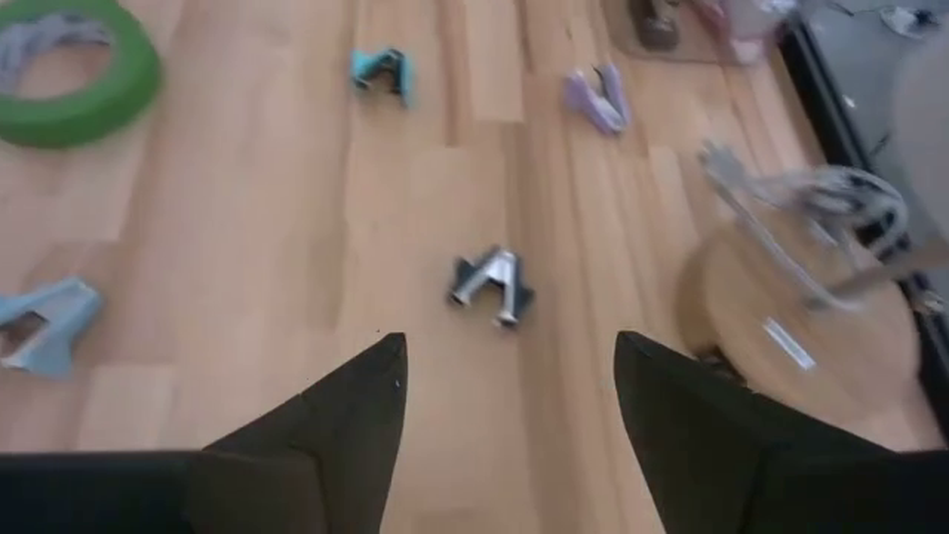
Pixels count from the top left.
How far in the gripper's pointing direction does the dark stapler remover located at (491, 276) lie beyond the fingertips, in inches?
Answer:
7.4
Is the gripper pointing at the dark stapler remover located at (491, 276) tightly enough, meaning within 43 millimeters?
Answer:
nope
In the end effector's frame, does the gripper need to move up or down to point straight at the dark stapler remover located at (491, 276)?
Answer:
down
